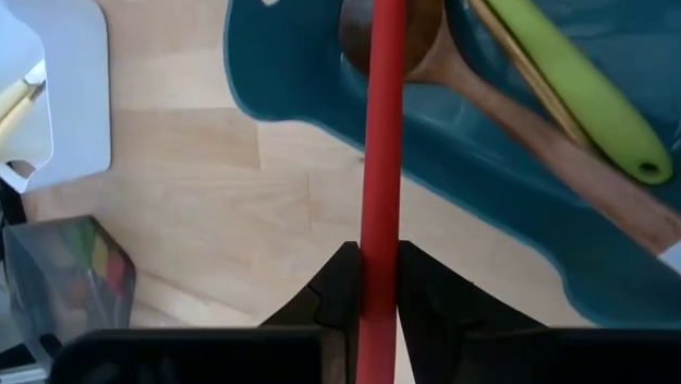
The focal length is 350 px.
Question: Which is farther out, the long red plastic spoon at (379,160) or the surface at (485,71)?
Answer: The surface at (485,71)

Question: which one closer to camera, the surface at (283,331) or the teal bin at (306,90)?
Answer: The surface at (283,331)

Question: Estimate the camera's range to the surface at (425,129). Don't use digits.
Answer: Eight inches

